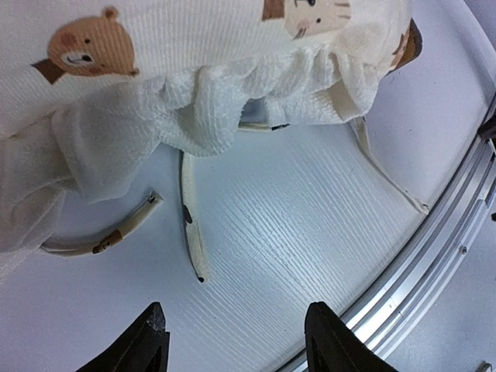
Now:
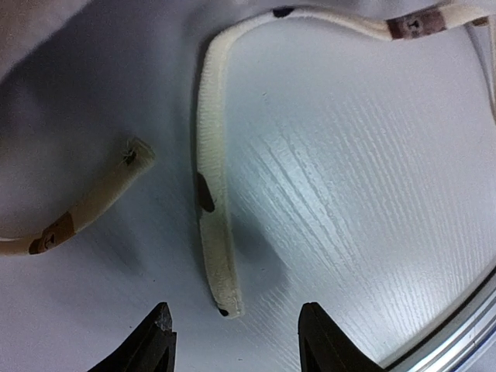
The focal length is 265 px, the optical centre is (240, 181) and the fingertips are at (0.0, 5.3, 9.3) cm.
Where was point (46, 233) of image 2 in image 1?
[102, 242]
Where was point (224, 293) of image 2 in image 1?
[200, 266]
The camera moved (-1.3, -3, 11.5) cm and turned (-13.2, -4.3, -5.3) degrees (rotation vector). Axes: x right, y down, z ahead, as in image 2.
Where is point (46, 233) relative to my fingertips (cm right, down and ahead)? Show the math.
Match in image 1: (102, 242)
Lens distortion: too large to triangulate
Depth ≈ 9.6 cm
Right of the camera ≈ -8.8 cm
Down from the camera ≈ 2.4 cm
Offset = (right, down, depth) − fingertips = (-8.8, 2.4, 9.6) − (0.0, 5.3, 9.3) = (-8.8, -2.9, 0.3) cm
Is that point where the fingertips would close? no
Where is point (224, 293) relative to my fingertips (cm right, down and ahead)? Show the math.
Match in image 1: (200, 266)
Lens distortion: small
Corrected for the turn = (200, 266) rotated by (13.2, 4.3, 5.3) degrees = (217, 199)
Shift in y = 199 − 293 = -94 px
Pixels from centre = 199 − 181 = 18 px
Depth = (focal length × move down − pixels from centre × move ahead) ÷ shift = (265 × (-3) − 18 × 11.5) ÷ (-94) = (-795 − 207) ÷ (-94) = -1002 ÷ (-94) = 10.7 cm
Right of the camera ≈ -0.7 cm
Down from the camera ≈ 4.8 cm
Offset = (right, down, depth) − fingertips = (-0.7, 4.8, 10.7) − (0.0, 5.3, 9.3) = (-0.7, -0.5, 1.4) cm
Is that point where the fingertips would close? maybe
